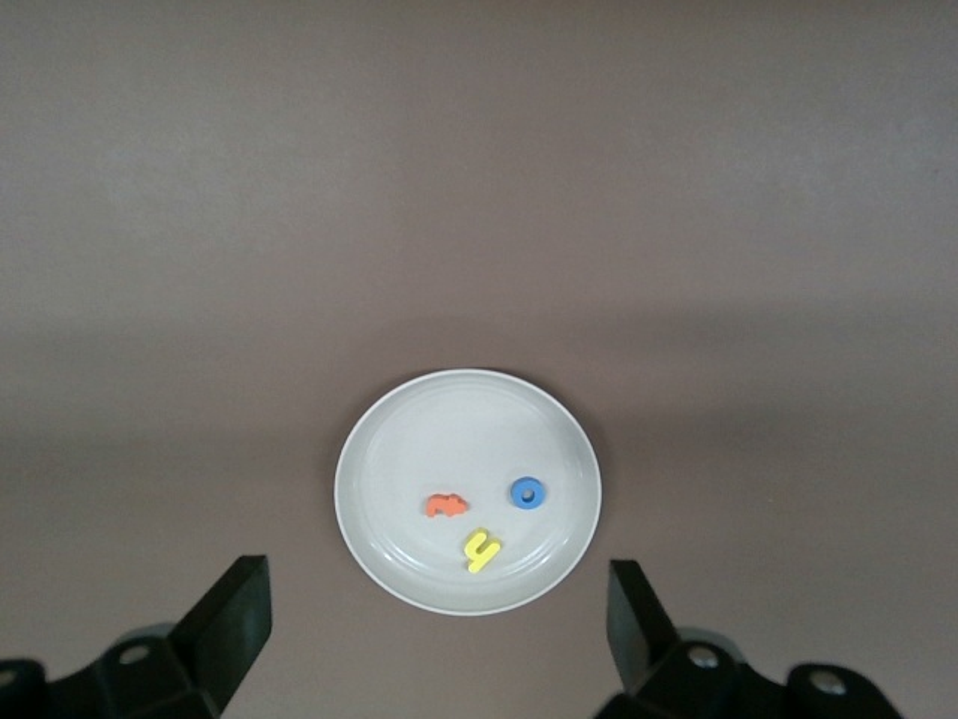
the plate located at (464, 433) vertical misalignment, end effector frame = down by 27 mm
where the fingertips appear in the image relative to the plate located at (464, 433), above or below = below
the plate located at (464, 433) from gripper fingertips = 277 mm
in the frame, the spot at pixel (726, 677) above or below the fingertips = below
